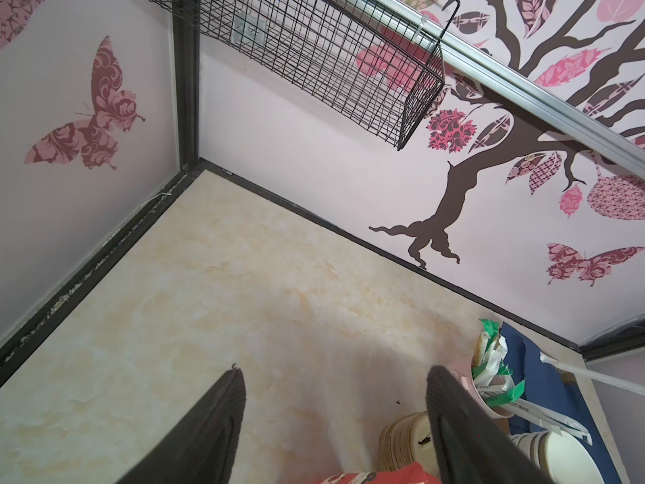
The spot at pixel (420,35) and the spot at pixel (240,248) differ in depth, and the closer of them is the spot at pixel (420,35).
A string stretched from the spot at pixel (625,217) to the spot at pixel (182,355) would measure 33.5 inches.
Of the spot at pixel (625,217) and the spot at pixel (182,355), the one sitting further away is the spot at pixel (625,217).
